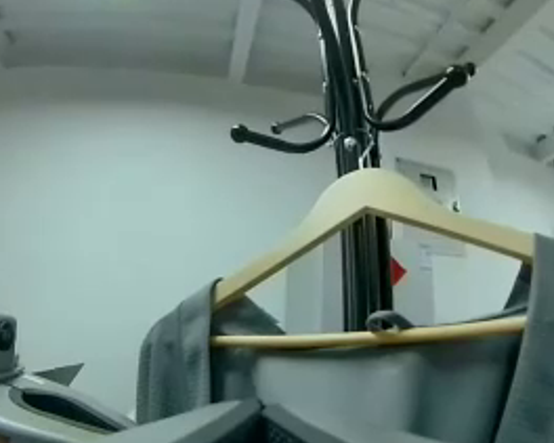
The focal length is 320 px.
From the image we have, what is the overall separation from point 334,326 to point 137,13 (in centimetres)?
202.9

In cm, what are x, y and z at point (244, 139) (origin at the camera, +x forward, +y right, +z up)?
(36.0, -3.7, 9.4)

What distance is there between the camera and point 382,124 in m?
0.323

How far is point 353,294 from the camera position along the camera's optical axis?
0.285m

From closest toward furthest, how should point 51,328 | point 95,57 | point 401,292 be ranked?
point 401,292 < point 51,328 < point 95,57

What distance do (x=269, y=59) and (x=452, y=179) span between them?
143.3 centimetres

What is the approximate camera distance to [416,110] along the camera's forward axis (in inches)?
11.48

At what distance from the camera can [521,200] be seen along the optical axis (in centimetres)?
226.2

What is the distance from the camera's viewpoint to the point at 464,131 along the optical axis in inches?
83.79

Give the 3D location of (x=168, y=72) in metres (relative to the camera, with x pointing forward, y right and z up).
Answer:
(1.947, -0.699, 0.995)

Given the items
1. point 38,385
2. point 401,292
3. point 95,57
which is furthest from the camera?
point 95,57

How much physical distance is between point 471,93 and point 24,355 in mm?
3367

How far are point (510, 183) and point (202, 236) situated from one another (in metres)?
2.395

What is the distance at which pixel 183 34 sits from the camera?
184.8cm

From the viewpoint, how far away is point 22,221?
1453mm

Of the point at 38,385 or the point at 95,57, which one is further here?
the point at 95,57

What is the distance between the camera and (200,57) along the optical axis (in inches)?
79.93

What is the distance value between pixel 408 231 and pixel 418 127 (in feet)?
2.544

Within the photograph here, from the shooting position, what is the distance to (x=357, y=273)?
0.289 m

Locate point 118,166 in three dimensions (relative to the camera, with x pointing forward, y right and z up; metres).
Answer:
(1.667, -0.887, 0.320)

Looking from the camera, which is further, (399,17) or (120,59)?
(120,59)

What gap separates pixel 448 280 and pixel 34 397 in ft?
6.285
